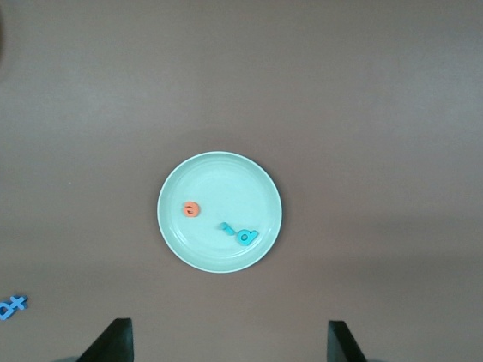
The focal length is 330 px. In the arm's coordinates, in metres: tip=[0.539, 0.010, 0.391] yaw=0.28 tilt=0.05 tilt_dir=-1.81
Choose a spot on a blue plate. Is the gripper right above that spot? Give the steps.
Blue plate: pixel (234, 229)
Going straight down, the gripper lands at: (251, 207)
Offset right in the image: about -0.028 m
Offset up in the image: about -0.038 m
Image right, in the arm's axes = (cos(yaw), sin(yaw)) = (cos(0.28), sin(0.28)) = (0.961, 0.276)
Image up, in the arm's axes = (-sin(yaw), cos(yaw)) = (-0.276, 0.961)
Move = offset right * image right + offset up * image up = -0.028 * (0.961, 0.276) + (-0.038) * (-0.276, 0.961) = (-0.016, -0.044) m
Goal = tip + move = (0.539, 0.010) + (-0.016, -0.044) = (0.523, -0.034) m
Distance to move = sqrt((-0.016)^2 + (-0.044)^2) = 0.047 m
Lined up (within 0.02 m)? 0.047 >= 0.02, so no
